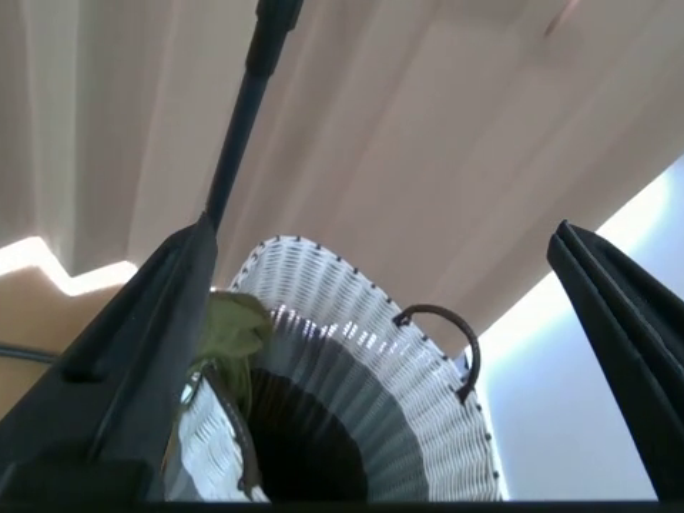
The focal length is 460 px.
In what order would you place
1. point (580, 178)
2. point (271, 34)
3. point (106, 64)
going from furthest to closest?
point (580, 178), point (106, 64), point (271, 34)

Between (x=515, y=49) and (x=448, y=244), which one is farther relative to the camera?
(x=448, y=244)

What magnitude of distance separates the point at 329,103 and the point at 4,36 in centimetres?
47.0

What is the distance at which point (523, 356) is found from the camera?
1025mm

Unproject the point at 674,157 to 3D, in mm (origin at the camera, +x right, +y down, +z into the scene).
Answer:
(584, -174, 790)

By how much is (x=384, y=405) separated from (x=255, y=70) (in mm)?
552

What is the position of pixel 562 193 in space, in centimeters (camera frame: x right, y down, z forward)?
(46.1, -13.2, 95.4)

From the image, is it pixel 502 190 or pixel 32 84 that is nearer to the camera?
pixel 32 84

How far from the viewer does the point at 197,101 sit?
2.484ft

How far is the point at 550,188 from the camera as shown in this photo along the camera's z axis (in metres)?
0.955

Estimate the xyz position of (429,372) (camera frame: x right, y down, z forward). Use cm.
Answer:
(12.5, 16.6, 65.4)

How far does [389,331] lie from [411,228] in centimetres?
41.4

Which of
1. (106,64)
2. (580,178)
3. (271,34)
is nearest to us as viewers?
(271,34)

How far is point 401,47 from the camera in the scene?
2.391ft

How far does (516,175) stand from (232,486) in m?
0.802

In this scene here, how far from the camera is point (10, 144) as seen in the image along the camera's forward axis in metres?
0.762

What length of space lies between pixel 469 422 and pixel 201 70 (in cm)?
64.9

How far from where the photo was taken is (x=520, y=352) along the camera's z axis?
103.5 cm

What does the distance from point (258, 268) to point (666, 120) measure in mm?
728

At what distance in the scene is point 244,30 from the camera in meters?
0.679

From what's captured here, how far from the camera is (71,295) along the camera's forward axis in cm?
91.0

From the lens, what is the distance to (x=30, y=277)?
88.7 centimetres

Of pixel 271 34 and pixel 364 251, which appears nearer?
pixel 271 34
